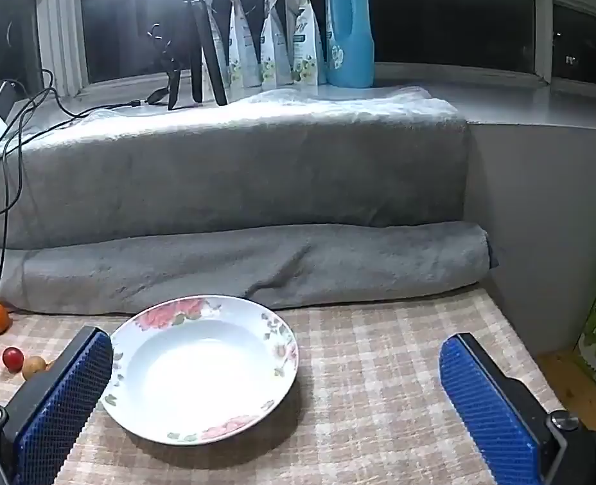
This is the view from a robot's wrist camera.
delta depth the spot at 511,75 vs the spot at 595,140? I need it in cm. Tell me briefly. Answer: Roughly 70 centimeters farther from the camera.
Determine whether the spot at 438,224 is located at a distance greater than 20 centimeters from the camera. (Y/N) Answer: Y
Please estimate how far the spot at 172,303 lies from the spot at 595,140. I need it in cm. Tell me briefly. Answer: Around 60 centimeters, point to point.
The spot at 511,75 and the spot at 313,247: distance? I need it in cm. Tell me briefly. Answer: About 117 centimeters, straight-line.
